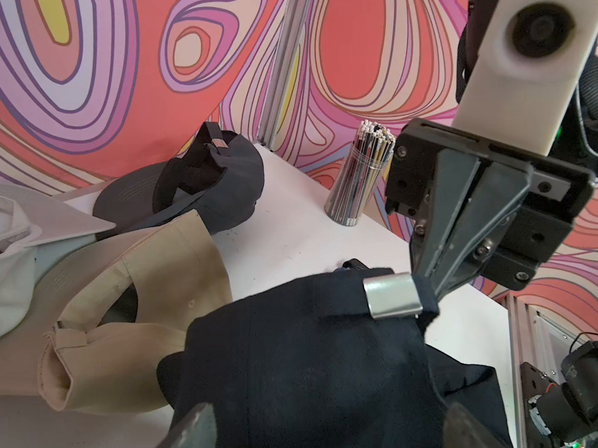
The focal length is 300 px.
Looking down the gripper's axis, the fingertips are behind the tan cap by 0.08 meters.
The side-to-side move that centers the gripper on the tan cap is 0.17 meters left.
